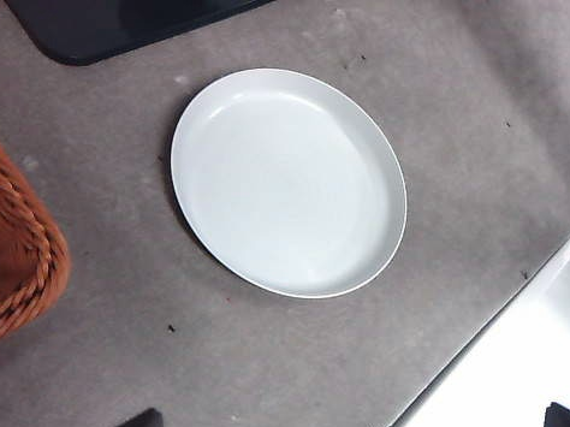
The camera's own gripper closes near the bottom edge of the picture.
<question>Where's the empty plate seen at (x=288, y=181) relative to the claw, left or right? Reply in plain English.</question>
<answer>Left, I think.</answer>
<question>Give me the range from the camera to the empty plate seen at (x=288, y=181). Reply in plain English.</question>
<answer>It's roughly 426 mm from the lens.</answer>
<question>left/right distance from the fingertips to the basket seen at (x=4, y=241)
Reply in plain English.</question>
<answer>191 mm to the left or so.</answer>
